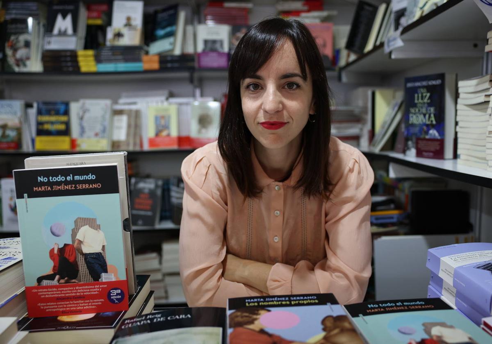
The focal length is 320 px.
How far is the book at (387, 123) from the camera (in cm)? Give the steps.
Opposite edges: (403, 100), (374, 151)
Physical span ≈ 32.1 cm
Apparent span = sqrt((403 - 374)^2 + (151 - 100)^2) = 59 px
Distance from the camera = focal length * physical span / apparent span = 320 * 32.1 / 59 = 174.1 cm
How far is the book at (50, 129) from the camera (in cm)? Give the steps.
Opposite edges: (52, 101), (52, 150)
Physical span ≈ 34.7 cm
Apparent span = 150 - 101 = 49 px
Distance from the camera = focal length * physical span / apparent span = 320 * 34.7 / 49 = 226.6 cm
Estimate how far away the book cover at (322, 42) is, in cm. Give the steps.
Opposite edges: (309, 23), (330, 68)
Physical span ≈ 35.9 cm
Apparent span = sqrt((330 - 309)^2 + (68 - 23)^2) = 50 px
Distance from the camera = focal length * physical span / apparent span = 320 * 35.9 / 50 = 229.8 cm
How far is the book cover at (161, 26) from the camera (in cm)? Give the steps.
Opposite edges: (166, 7), (160, 54)
Physical span ≈ 34.1 cm
Apparent span = sqrt((166 - 160)^2 + (54 - 7)^2) = 47 px
Distance from the camera = focal length * physical span / apparent span = 320 * 34.1 / 47 = 232.2 cm
